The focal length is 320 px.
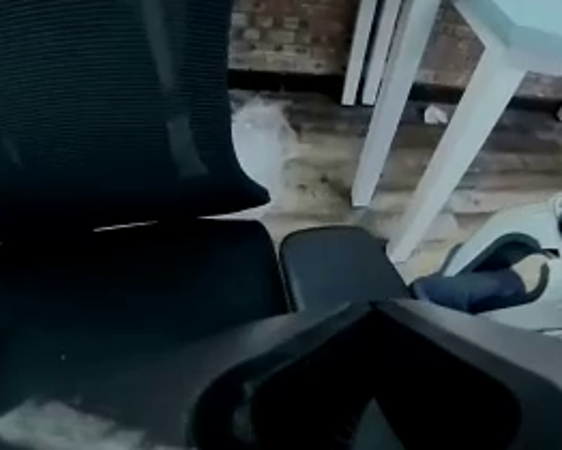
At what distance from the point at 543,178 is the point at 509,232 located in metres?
1.20

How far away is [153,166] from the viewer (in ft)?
1.07

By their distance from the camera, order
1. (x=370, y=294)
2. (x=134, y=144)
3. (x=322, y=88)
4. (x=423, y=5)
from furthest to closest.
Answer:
(x=322, y=88) > (x=423, y=5) > (x=134, y=144) > (x=370, y=294)

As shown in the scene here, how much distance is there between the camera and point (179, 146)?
312 millimetres

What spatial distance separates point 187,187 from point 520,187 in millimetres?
1186

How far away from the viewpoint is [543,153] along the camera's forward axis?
1078 millimetres

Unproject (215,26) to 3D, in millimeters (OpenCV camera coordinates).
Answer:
(-61, -157, 236)

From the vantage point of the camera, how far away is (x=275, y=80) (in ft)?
3.96

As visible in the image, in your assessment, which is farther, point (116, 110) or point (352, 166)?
point (352, 166)

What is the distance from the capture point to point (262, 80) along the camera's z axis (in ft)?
3.97

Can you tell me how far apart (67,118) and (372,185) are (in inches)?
30.68

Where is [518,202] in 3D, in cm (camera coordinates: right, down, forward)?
(84.7, -4.6, 97.4)

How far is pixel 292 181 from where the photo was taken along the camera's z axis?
3.448ft

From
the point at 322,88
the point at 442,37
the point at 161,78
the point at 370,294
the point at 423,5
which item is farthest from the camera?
the point at 322,88

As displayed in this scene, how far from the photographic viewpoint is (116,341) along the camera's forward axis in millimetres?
381

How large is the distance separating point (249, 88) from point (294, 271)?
3.865 feet

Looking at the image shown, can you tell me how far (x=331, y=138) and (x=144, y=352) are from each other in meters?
0.95

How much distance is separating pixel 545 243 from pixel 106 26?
0.37 metres

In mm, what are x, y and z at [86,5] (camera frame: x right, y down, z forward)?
(-161, -156, 206)

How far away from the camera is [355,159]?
1092 mm

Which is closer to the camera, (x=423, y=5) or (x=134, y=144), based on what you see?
(x=134, y=144)

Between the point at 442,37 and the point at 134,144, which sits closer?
the point at 134,144

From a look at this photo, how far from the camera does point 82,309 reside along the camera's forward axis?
15.76 inches
